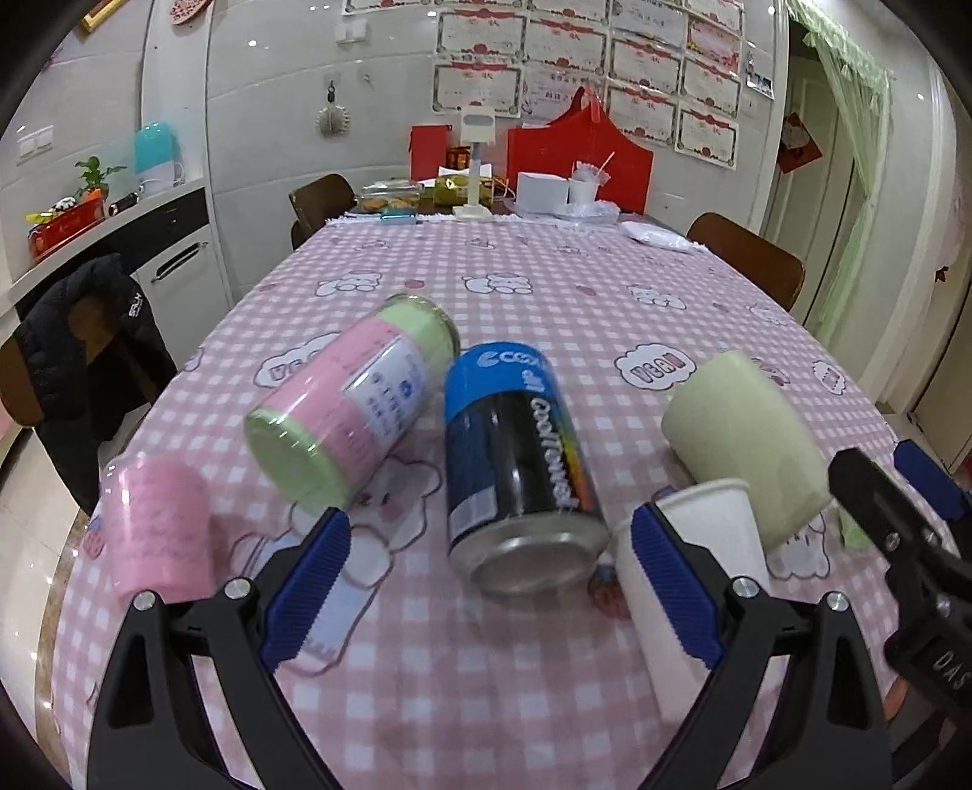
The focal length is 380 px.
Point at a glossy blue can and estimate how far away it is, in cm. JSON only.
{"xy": [517, 468], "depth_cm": 13.6}
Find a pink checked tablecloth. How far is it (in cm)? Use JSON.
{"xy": [608, 316], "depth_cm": 37.5}
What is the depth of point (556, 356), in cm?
30.8
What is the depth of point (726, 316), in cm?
42.2
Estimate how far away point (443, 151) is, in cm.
85.1
